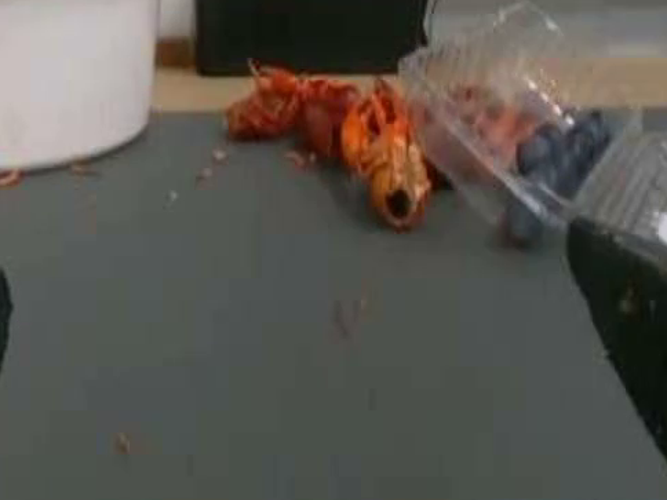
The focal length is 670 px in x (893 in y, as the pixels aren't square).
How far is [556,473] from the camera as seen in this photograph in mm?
210

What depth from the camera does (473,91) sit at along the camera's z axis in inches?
18.19

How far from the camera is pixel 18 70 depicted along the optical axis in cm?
35.8

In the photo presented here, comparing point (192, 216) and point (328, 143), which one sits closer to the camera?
point (192, 216)

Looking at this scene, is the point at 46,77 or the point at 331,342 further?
the point at 46,77

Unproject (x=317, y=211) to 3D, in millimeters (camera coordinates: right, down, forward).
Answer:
(-10, -16, 367)

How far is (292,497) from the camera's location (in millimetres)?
190

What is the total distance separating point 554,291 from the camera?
1.014 feet

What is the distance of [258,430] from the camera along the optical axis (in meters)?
0.211

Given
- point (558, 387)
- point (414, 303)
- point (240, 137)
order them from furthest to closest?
point (240, 137), point (414, 303), point (558, 387)

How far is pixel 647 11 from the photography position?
299.1cm

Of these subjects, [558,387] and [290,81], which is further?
[290,81]

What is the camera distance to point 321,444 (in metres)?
0.210

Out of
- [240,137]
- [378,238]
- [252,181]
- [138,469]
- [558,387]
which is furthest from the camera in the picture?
[240,137]

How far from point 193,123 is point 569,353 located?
1.061ft

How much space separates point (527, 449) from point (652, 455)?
3.8 cm

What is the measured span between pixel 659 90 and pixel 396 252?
19.09 inches

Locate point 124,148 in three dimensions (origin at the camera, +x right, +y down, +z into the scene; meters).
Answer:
(-0.143, -0.052, 0.442)

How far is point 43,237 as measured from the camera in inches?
12.47

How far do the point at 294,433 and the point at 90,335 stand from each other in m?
0.089

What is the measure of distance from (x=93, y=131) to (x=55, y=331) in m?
0.183

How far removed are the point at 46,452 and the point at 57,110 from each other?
9.16 inches

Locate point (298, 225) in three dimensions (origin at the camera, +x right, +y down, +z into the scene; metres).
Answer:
(-0.020, -0.010, 0.351)
